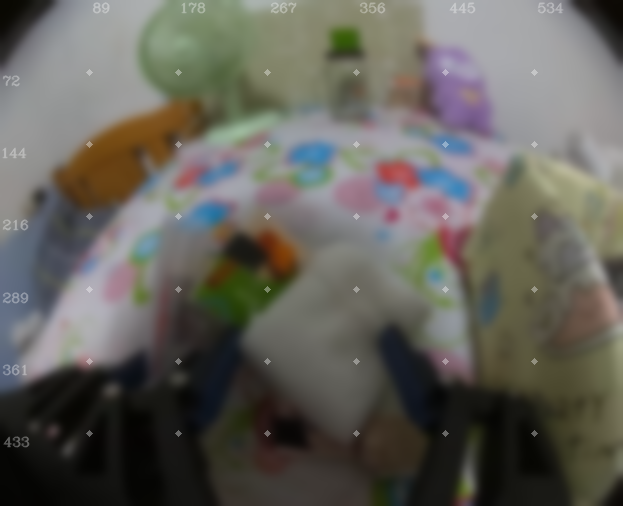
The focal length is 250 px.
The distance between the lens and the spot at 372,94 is 46.6 centimetres.
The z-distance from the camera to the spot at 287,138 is 37.6 centimetres.
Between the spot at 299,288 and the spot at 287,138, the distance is 33.5 centimetres.
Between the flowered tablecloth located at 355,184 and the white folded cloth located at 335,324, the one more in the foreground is the white folded cloth.
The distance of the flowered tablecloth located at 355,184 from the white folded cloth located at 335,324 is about 17.9 centimetres.
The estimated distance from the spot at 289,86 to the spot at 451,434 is 63.0 centimetres.
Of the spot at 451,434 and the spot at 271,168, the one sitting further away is the spot at 271,168.
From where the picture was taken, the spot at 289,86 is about 48.4 centimetres away.
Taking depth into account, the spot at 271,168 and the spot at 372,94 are 35.9 centimetres apart.
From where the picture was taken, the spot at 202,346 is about 14.3 centimetres away.
